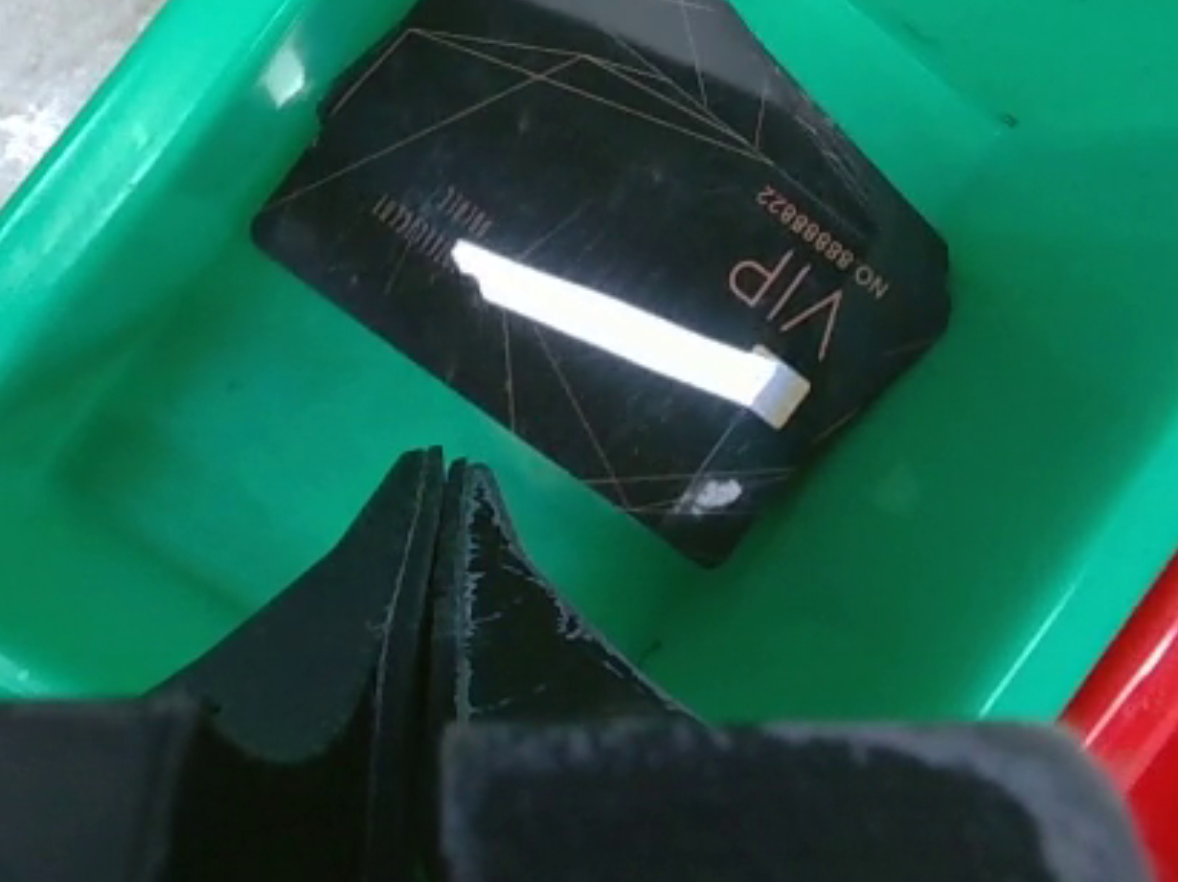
Operator: Across, is the dark credit card seen at (567, 185) bigger than 1.4 inches?
Robot: yes
